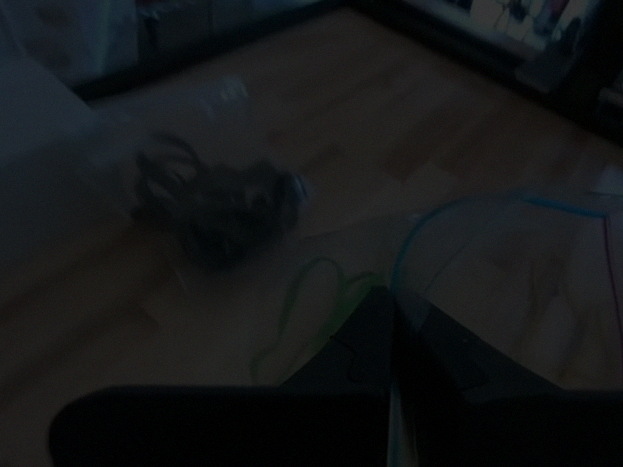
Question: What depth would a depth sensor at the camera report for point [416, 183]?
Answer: 41.2 centimetres

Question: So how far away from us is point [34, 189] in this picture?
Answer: 28.5 centimetres

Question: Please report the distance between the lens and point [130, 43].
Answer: 144.9 centimetres

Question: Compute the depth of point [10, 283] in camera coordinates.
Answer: 29.7 centimetres

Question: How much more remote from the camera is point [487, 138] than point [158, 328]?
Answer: 18.9 centimetres

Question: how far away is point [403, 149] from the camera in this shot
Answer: 44.3 centimetres

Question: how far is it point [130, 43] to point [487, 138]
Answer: 136.7 centimetres

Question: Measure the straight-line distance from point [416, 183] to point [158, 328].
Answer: 26.6 centimetres

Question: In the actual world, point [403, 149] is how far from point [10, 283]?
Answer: 35.8 centimetres

